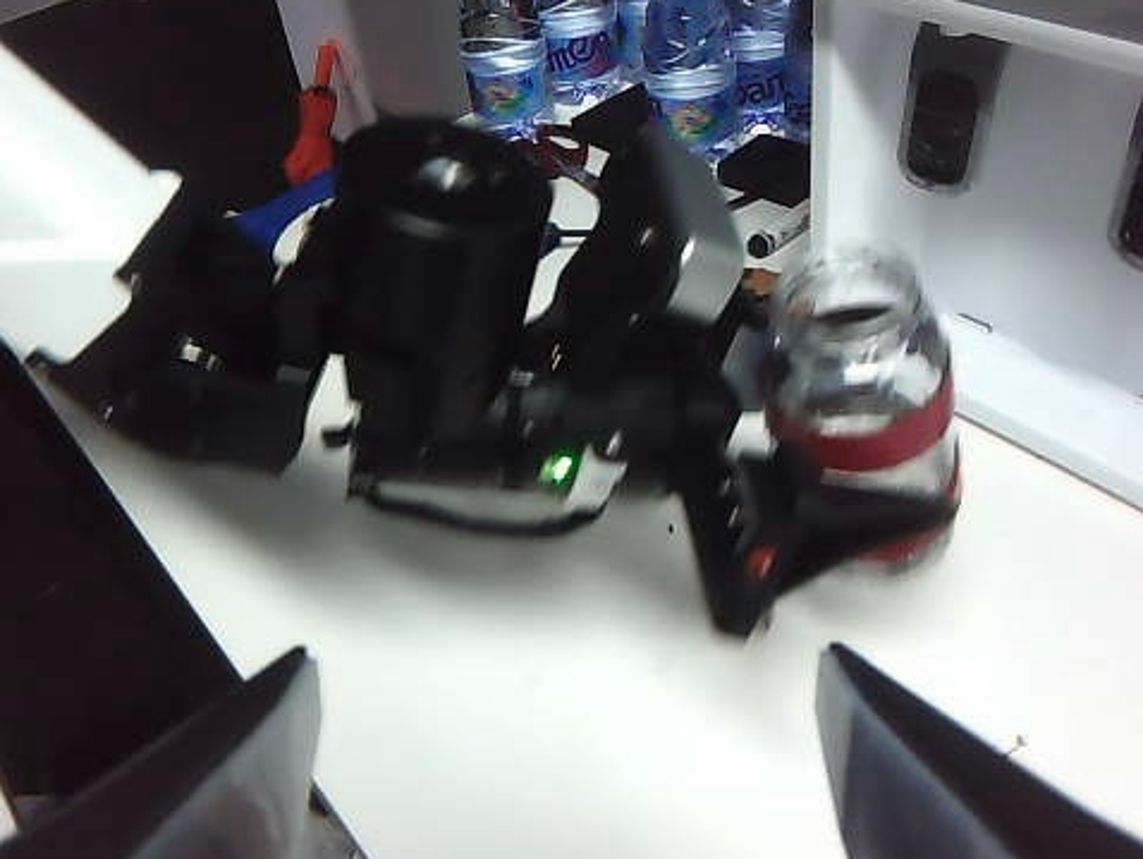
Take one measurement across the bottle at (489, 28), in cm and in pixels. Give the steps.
Actual span ≈ 6.0 cm
Opposite edges: (460, 31), (538, 24)
Span in pixels = √((538 - 460)² + (31 - 24)²) = 78 px
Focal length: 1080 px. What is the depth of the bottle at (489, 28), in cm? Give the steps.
Depth = focal length · actual span / span in pixels = 1080 · 6.0 / 78 = 83.1 cm
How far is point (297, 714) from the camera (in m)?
0.10
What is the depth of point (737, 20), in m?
0.79
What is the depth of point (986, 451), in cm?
55.1
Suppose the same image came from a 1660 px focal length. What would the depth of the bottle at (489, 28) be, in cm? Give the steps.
Depth = focal length · actual span / span in pixels = 1660 · 6.0 / 78 = 127.7 cm
